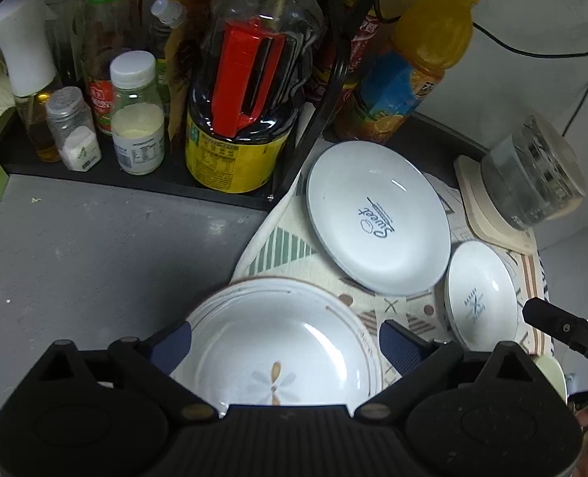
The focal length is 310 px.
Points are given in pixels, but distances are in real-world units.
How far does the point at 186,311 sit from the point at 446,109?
48.7 centimetres

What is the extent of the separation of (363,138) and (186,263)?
278 mm

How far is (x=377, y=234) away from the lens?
0.37 meters

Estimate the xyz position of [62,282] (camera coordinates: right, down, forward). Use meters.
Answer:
(-0.230, 0.042, 0.237)

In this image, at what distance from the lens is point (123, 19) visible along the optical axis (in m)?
0.18

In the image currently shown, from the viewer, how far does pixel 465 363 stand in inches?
3.13

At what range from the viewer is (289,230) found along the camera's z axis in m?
0.33

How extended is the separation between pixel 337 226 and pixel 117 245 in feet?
0.80

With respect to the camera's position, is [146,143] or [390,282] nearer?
[146,143]

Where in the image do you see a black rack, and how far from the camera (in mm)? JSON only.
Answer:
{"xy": [318, 115], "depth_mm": 206}

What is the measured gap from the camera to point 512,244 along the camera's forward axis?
443 mm

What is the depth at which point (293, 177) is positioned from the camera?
0.912 ft

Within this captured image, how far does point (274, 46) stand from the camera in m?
0.18

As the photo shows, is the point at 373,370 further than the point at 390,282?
No

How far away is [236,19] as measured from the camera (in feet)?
0.49

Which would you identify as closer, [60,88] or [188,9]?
[188,9]

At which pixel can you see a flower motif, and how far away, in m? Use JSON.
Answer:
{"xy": [275, 371], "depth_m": 0.265}

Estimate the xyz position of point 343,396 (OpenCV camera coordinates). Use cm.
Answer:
(5.0, 15.4, 26.7)

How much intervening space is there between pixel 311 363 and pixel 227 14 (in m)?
0.29
